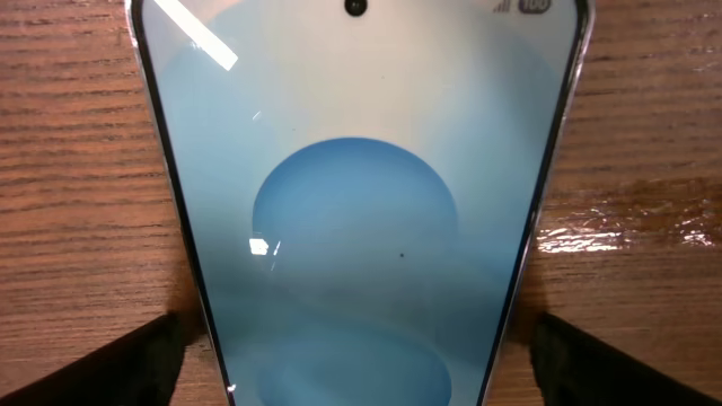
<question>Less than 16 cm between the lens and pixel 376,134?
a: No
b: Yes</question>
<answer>b: Yes</answer>
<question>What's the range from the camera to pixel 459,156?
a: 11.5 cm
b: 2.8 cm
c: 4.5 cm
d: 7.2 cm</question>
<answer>d: 7.2 cm</answer>
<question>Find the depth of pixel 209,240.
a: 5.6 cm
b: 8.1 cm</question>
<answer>b: 8.1 cm</answer>
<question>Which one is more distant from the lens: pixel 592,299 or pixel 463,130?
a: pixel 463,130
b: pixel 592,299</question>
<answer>b: pixel 592,299</answer>
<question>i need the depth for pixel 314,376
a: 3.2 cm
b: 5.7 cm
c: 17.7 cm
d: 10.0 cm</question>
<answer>d: 10.0 cm</answer>
